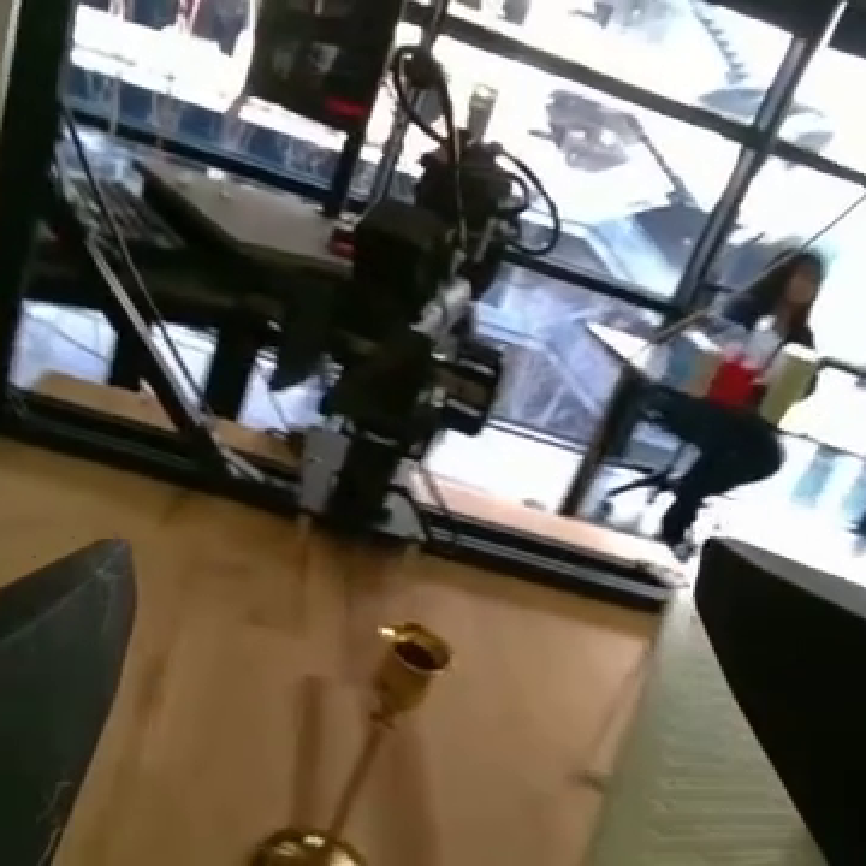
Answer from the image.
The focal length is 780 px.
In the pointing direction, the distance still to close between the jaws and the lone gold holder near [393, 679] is 7.1 in.
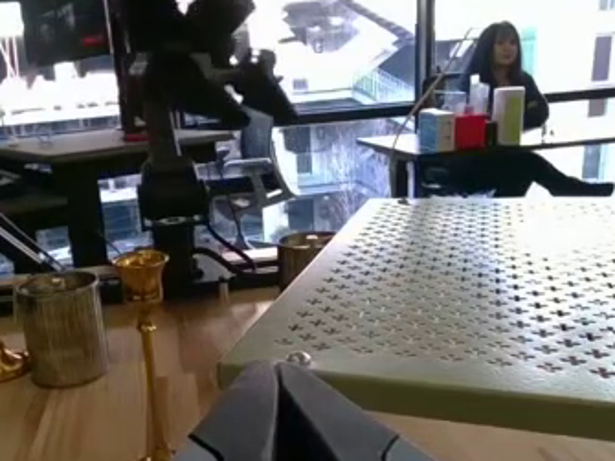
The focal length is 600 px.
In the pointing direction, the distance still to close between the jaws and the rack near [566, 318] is 5.0 in.
